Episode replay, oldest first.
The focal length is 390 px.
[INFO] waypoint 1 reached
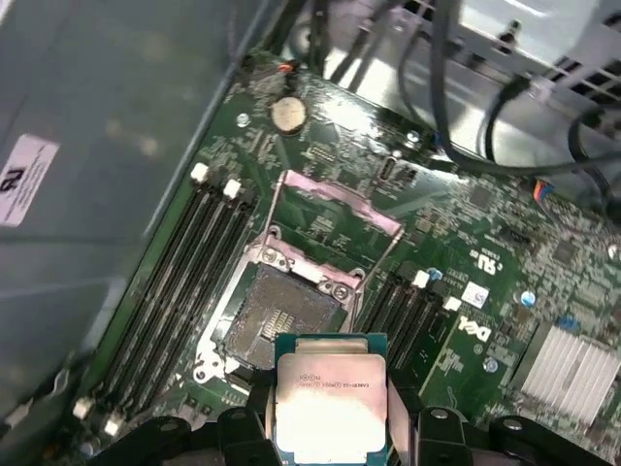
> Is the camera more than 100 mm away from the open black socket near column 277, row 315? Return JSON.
{"estimate": true}
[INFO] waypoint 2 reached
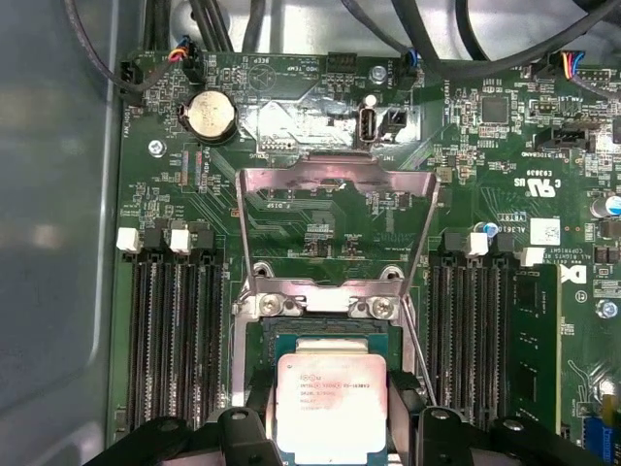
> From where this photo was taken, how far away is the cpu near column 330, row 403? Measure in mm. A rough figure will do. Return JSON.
{"estimate_mm": 150}
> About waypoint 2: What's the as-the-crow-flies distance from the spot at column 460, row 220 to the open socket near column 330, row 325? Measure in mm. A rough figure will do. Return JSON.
{"estimate_mm": 72}
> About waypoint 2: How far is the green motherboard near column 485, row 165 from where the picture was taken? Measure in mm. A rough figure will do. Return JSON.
{"estimate_mm": 167}
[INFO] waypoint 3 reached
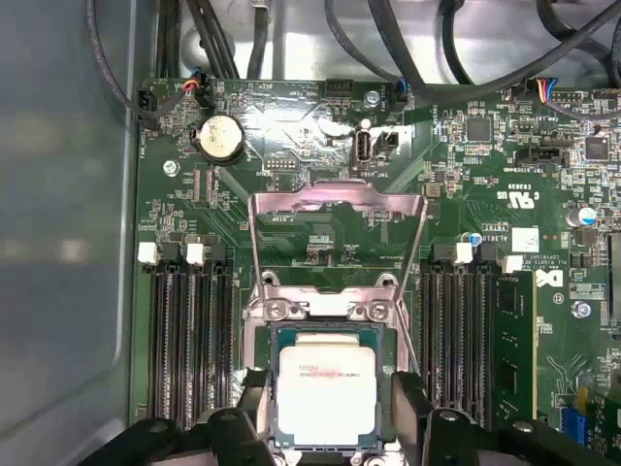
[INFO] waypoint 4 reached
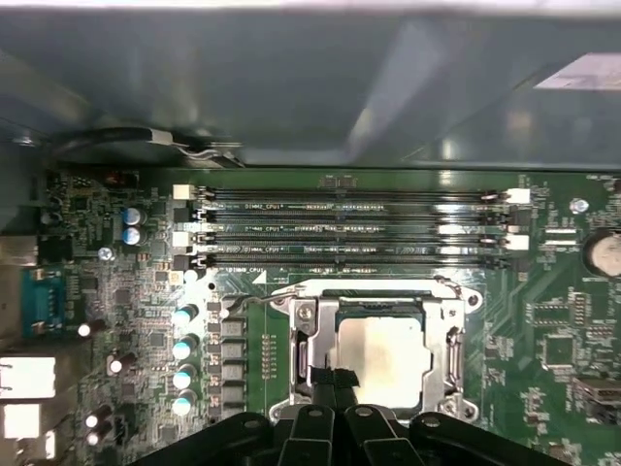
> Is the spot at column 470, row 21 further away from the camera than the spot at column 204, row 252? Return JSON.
{"estimate": false}
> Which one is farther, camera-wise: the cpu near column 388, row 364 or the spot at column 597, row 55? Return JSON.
{"estimate": "cpu near column 388, row 364"}
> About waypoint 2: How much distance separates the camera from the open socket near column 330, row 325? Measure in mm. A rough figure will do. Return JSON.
{"estimate_mm": 159}
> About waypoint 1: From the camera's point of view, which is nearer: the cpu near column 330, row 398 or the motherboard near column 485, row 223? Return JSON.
{"estimate": "cpu"}
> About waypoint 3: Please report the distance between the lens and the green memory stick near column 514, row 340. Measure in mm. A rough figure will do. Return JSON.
{"estimate_mm": 159}
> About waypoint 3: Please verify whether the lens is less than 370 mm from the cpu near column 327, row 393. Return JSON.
{"estimate": true}
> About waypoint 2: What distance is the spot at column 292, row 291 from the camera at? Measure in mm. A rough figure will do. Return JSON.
{"estimate_mm": 161}
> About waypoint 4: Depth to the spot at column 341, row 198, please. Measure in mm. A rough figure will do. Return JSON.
{"estimate_mm": 186}
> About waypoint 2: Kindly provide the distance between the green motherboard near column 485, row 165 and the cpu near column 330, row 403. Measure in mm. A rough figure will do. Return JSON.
{"estimate_mm": 120}
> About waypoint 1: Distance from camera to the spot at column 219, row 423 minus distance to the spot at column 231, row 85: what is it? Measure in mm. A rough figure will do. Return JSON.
{"estimate_mm": -125}
